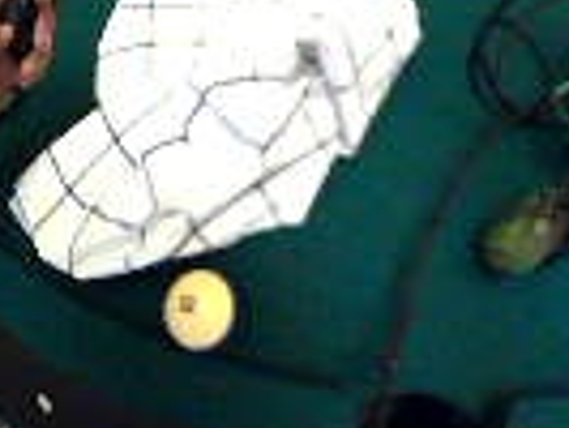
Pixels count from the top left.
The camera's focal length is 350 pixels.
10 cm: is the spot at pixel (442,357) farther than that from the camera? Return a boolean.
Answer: true
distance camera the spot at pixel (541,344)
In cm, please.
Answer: 26.3 cm
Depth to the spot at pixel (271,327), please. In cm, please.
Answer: 26.3 cm
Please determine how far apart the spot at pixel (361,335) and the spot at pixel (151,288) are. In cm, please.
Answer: 16.6 cm
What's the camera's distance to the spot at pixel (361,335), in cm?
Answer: 26.7 cm
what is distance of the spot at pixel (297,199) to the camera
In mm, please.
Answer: 271 mm
